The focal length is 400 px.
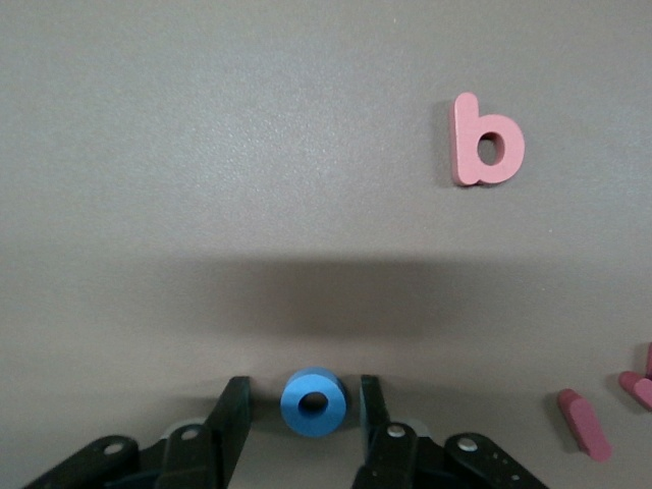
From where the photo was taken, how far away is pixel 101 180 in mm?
145

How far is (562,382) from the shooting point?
0.518ft

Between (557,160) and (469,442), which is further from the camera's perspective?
(557,160)

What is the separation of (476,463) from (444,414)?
6.0 cm

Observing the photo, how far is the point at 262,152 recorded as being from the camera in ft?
0.479

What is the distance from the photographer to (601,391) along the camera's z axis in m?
0.159

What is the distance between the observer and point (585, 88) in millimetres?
147

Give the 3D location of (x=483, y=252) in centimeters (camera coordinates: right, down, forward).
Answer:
(5.9, 0.1, 15.2)

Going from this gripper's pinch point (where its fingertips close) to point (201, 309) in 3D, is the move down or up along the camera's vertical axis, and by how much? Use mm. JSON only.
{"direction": "up", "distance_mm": 39}

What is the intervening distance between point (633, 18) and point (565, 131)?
0.153 feet

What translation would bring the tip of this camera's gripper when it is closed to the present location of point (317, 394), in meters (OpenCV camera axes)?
(0.006, -0.005, -0.010)

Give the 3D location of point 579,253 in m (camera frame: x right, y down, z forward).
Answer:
(0.098, 0.002, 0.153)

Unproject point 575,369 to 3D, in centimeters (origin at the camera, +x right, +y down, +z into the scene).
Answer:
(9.9, 4.8, 15.7)

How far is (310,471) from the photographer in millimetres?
158

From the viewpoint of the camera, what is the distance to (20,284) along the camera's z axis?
0.148 m

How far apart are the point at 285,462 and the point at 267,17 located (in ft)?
0.558

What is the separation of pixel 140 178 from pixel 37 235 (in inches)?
1.75

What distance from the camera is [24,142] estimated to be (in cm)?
14.3

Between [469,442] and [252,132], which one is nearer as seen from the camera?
[469,442]

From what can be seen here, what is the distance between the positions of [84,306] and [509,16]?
193 mm

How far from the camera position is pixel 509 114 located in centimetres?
14.7

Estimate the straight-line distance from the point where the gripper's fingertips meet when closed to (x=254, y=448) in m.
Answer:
0.027

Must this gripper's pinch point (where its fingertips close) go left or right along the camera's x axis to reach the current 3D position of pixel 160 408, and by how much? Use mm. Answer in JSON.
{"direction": "left", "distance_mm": 56}

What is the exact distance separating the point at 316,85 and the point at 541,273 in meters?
0.112
